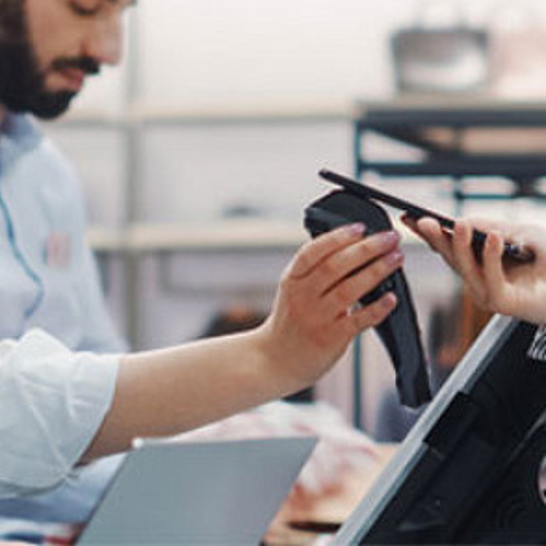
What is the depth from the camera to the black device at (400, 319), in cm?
189.5
